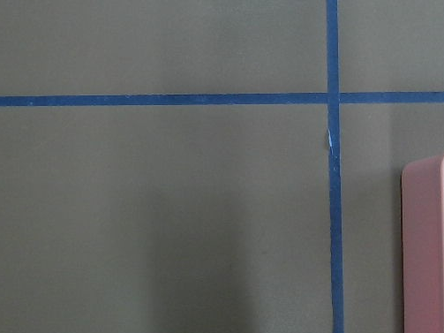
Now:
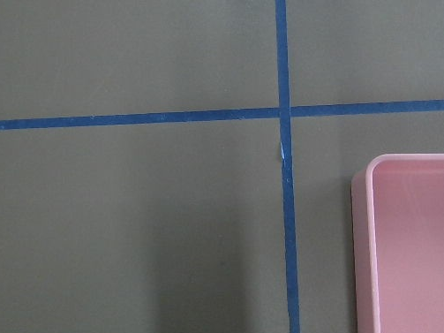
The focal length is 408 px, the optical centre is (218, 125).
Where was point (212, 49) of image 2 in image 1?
[257, 28]
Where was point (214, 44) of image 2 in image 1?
[259, 24]
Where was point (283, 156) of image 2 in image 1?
[331, 144]
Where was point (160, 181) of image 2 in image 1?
[198, 166]
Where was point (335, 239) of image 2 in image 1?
[383, 232]
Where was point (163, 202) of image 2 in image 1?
[202, 189]
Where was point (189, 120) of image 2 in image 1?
[231, 103]
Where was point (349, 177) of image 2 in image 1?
[400, 169]
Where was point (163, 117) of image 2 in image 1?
[203, 99]
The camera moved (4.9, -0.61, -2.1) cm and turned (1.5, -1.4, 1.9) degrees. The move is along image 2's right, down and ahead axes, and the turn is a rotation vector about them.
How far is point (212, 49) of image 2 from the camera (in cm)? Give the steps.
Same point in image 1: (257, 28)
Lens distortion: small
Without the rotation = (257, 28) rotated by (-1.5, 1.4, -1.9) degrees = (264, 38)
Disparity in x = 264 - 212 = 52 px
Pixels from centre = 264 - 218 = 46 px
Depth = (focal length * move right - pixels from centre * move ahead) / disparity = (408 * 4.9 - 46 * (-2.1)) / 52 = (1999.2 - (-96.6)) / 52 = 2095.8 / 52 = 40.3 cm
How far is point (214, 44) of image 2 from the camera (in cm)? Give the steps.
Same point in image 1: (259, 24)
Lens distortion: small
Without the rotation = (259, 24) rotated by (-1.5, 1.4, -1.9) degrees = (266, 34)
Disparity in x = 266 - 214 = 52 px
Pixels from centre = 266 - 218 = 48 px
Depth = (focal length * move right - pixels from centre * move ahead) / disparity = (408 * 4.9 - 48 * (-2.1)) / 52 = (1999.2 - (-100.8)) / 52 = 2100 / 52 = 40.4 cm
